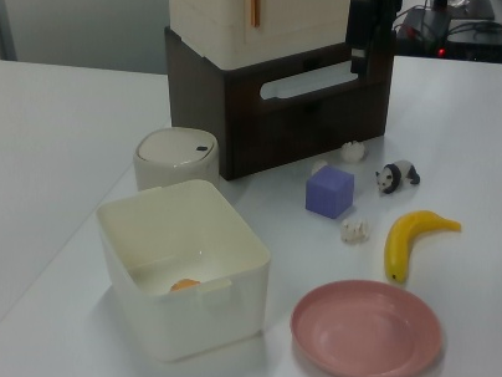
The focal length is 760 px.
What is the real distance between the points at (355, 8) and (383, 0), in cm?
5.2
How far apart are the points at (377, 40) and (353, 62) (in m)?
0.100
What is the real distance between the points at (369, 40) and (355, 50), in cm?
2.1
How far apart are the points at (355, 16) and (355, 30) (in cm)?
3.2
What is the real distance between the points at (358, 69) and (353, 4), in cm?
8.7
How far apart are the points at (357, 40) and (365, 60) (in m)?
0.040
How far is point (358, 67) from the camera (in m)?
0.974
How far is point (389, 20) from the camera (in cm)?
102.4
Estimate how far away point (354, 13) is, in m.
0.924
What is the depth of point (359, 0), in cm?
91.5
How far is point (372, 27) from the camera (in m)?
0.949
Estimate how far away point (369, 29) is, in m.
0.950
